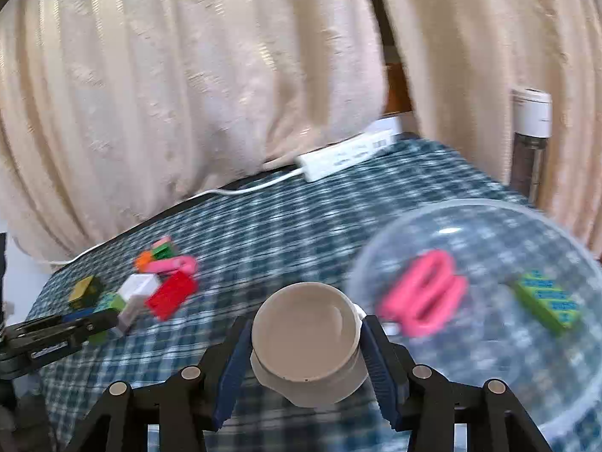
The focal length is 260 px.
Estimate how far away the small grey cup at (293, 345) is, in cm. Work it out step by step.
Actual span ~ 4.6 cm
Edges: (252, 349), (359, 341)
Apparent span = sqrt((359 - 252)**2 + (349 - 341)**2) = 107 px
Depth = focal length * actual span / apparent span = 260 * 4.6 / 107 = 11.2 cm
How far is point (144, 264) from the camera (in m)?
0.35
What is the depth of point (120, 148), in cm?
44.2
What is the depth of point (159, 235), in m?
0.47
